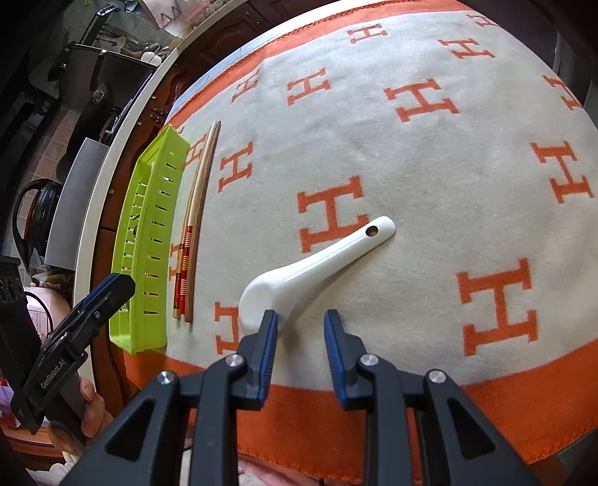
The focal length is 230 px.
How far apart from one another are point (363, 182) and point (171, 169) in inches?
9.67

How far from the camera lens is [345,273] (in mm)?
128

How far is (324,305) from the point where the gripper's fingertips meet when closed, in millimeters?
16

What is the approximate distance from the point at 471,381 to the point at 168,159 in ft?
1.18

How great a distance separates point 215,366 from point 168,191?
0.815 ft

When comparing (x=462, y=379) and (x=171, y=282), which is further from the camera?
(x=171, y=282)

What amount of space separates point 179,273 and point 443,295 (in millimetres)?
222

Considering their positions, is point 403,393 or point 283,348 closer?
point 403,393

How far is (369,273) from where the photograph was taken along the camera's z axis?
0.396ft

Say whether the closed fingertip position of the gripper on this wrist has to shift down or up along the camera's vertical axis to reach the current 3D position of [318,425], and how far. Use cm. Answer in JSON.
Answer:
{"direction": "down", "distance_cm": 6.7}

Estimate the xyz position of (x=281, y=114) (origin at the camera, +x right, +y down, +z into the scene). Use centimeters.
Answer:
(-1.7, -13.5, 18.6)

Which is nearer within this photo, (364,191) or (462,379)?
(462,379)

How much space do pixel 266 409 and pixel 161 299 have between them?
6.64 inches

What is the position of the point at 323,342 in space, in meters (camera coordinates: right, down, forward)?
(0.013, 0.049, 0.125)

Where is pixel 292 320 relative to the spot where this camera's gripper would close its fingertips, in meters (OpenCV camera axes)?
(-0.006, 0.002, 0.009)

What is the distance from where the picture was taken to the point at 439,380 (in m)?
0.06

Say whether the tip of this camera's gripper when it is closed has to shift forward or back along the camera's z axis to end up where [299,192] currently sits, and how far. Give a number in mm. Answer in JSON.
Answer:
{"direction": "forward", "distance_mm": 27}

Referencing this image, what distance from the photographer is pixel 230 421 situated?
0.165 ft

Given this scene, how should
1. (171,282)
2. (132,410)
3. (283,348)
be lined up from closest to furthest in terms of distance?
(132,410), (283,348), (171,282)

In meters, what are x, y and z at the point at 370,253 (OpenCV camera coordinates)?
(0.039, -0.002, 0.122)

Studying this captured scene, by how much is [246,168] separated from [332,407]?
199 mm

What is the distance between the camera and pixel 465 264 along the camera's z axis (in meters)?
0.09

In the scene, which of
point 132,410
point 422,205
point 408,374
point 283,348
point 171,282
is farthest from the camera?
point 171,282

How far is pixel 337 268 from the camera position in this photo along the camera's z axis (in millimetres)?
123

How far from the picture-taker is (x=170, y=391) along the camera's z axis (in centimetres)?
5.7

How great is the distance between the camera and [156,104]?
500 mm

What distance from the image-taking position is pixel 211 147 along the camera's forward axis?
23.1cm
